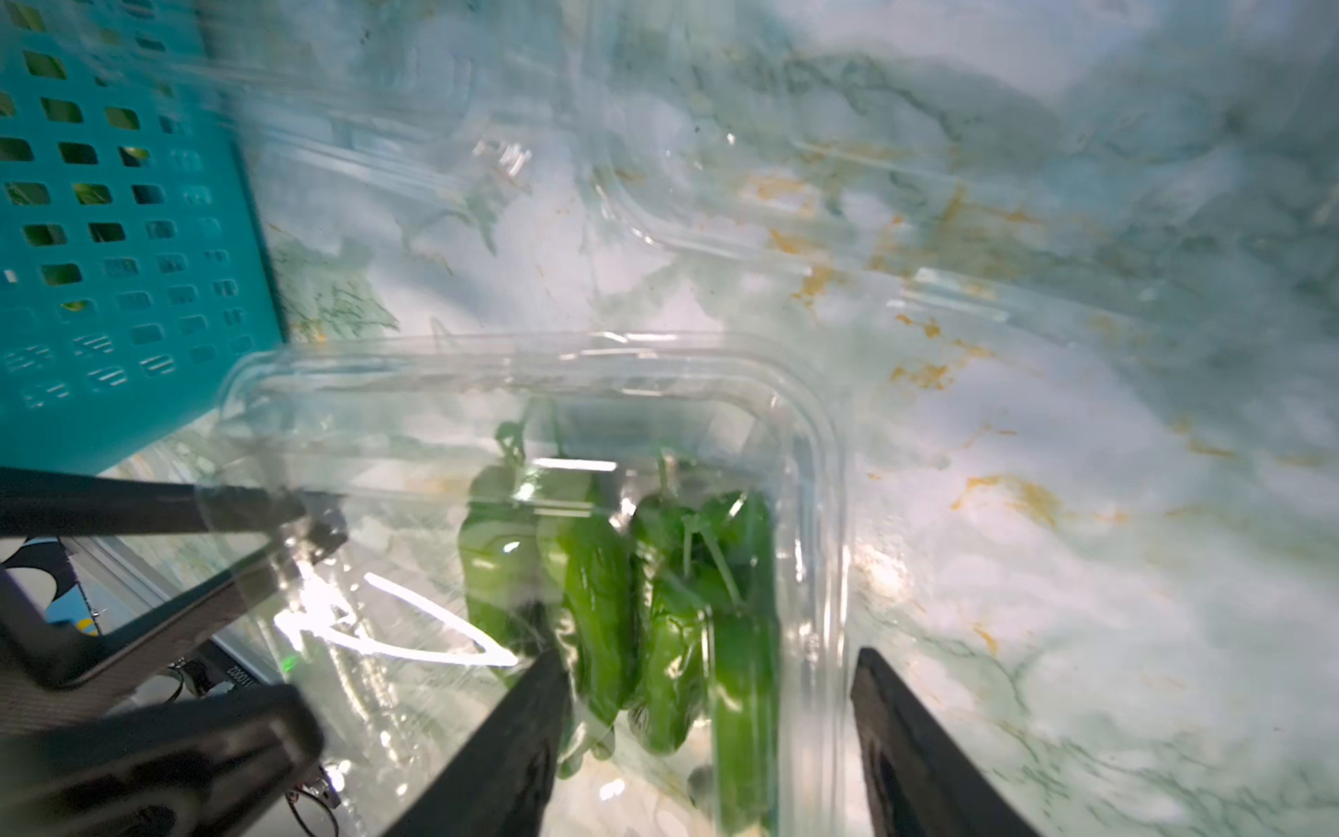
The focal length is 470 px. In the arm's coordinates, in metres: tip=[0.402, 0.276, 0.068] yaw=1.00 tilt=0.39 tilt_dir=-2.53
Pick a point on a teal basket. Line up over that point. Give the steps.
Teal basket: pixel (137, 300)
Spot straight below the gripper: (760, 526)
Error right in the image ≈ -0.214 m
Error up in the image ≈ 0.060 m
Image right, in the arm's axes = (cos(yaw), sin(yaw)) = (cos(1.00), sin(1.00)) = (0.540, 0.841)
Image up, in the arm's axes = (-sin(yaw), cos(yaw)) = (-0.841, 0.540)
Move = error right · image right + error up · image up = -0.214 · (0.540, 0.841) + 0.060 · (-0.841, 0.540) = (-0.166, -0.148) m
Target = tip + move = (0.402, 0.276) + (-0.166, -0.148) = (0.236, 0.128) m
Distance to move = √((-0.166)² + (-0.148)²) = 0.222 m
Lined up before the move (within 0.02 m)? 0.222 ≥ 0.02, so no
